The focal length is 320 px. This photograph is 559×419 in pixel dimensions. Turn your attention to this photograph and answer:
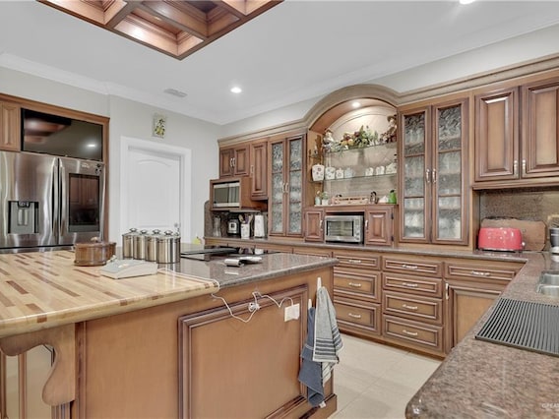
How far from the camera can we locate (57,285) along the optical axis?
125 cm

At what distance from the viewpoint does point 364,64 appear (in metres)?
3.48

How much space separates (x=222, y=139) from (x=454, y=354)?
495 cm

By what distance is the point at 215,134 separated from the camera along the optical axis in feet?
17.5

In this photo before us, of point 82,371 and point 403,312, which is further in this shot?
point 403,312

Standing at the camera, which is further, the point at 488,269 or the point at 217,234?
the point at 217,234

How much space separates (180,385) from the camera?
1.31m

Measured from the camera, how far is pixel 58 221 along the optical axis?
3599 mm

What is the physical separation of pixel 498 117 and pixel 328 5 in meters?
1.71

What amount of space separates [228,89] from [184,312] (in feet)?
11.6

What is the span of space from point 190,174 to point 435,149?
3394 millimetres

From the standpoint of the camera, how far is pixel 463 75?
2.98 metres

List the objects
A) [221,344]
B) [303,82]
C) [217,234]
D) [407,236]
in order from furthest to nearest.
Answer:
[217,234]
[303,82]
[407,236]
[221,344]

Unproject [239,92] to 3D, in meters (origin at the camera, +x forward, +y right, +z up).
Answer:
(4.34, -0.53, 1.56)

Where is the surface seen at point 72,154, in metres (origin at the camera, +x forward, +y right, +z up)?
(3.80, -2.40, 0.63)

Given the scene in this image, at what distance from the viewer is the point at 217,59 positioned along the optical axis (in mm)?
3422

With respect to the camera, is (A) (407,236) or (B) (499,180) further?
(A) (407,236)

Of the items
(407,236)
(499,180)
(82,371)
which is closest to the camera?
(82,371)

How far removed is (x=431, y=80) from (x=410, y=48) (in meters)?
0.37

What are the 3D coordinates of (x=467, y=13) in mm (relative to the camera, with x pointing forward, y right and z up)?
(2595, 1518, 1581)

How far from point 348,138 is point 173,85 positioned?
229 centimetres

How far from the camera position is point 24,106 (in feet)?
11.4

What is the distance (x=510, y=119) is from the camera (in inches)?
106
